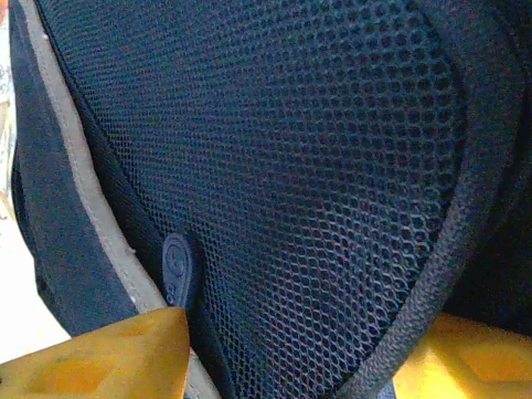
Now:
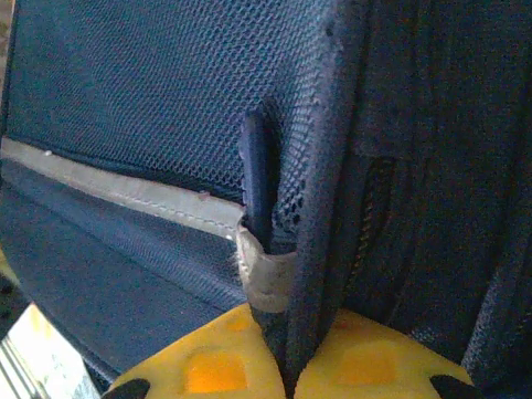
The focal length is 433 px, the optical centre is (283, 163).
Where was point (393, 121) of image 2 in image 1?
moved
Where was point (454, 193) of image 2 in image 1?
out of view
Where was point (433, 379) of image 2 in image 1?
on the gripper
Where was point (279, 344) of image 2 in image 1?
on the gripper
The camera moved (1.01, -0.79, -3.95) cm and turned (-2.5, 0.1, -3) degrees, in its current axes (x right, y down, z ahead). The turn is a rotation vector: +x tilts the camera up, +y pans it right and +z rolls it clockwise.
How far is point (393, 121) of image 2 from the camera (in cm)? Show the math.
In image 1: it moved, so can't triangulate
Estimated depth ≈ 7.0 cm
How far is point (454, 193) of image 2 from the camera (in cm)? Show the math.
In image 1: out of view, so can't triangulate
Estimated depth ≈ 8.7 cm
